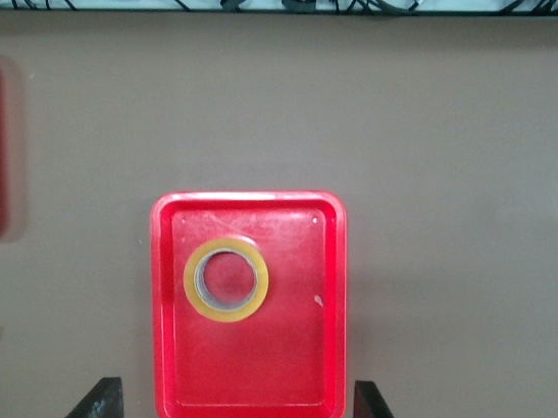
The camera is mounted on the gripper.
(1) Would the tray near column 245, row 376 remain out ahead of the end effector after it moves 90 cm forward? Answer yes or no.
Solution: No
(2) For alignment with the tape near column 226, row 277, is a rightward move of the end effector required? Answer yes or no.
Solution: No
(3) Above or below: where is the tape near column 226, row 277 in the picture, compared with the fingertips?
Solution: Above
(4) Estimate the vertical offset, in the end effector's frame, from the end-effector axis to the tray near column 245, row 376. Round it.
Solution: 18 cm down
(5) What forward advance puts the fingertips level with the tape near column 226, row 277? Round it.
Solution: 40 cm
